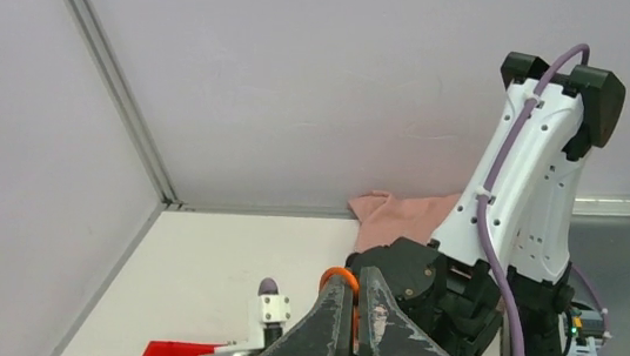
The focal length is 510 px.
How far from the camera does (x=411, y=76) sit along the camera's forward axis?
86.5 centimetres

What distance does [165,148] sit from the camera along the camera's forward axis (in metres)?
1.109

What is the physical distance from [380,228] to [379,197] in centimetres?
8.6

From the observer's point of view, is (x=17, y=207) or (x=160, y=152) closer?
(x=17, y=207)

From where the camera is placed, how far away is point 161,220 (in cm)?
109.9

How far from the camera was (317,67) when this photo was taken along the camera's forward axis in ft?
2.956

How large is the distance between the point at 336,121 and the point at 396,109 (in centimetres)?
11.7

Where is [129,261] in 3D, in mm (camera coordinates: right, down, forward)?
(-358, 164, 1016)

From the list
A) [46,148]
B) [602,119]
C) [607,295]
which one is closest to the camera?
[602,119]

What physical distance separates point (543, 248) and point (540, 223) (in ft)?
0.122

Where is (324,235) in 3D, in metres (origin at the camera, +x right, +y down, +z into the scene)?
(0.021, 0.111, 0.969)

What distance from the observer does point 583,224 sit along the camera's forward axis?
34.13 inches

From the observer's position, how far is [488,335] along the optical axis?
0.379 meters

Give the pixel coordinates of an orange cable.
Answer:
(355, 283)

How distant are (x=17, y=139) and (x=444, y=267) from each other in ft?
2.413

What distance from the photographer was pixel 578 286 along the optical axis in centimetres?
76.7

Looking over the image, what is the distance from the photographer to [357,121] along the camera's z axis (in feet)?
3.107

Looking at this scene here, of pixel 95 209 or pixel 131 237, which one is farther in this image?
pixel 131 237
